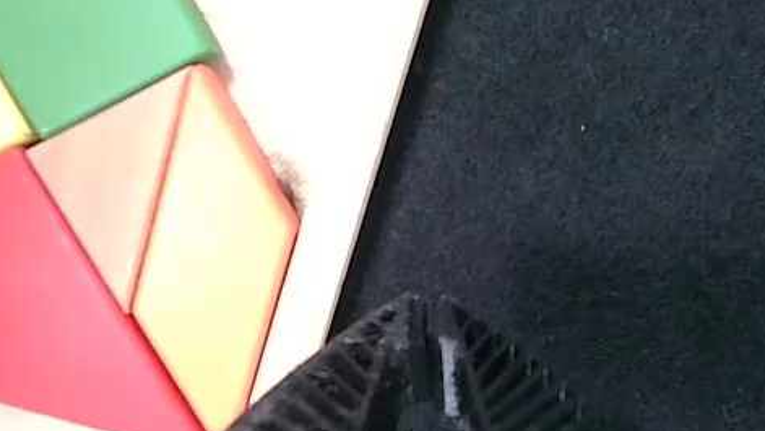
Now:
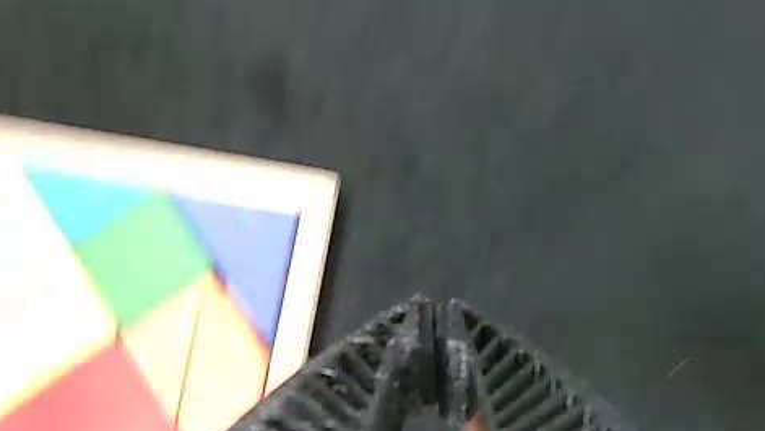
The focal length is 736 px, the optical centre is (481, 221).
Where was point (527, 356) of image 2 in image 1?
on the gripper
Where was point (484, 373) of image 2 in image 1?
on the gripper
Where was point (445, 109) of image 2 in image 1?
out of view
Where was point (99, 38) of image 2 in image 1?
out of view
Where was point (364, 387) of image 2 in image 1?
on the gripper
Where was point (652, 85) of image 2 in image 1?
out of view
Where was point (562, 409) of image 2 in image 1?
on the gripper
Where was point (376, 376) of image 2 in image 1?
on the gripper
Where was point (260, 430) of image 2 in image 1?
on the gripper
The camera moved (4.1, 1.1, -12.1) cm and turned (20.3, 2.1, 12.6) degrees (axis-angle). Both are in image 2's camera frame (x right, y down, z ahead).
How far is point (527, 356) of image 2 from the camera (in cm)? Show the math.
In image 1: it moves with the camera, so can't triangulate
Estimated depth ≈ 11.4 cm
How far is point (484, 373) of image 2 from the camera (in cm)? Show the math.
In image 1: it moves with the camera, so can't triangulate
Estimated depth ≈ 11.2 cm
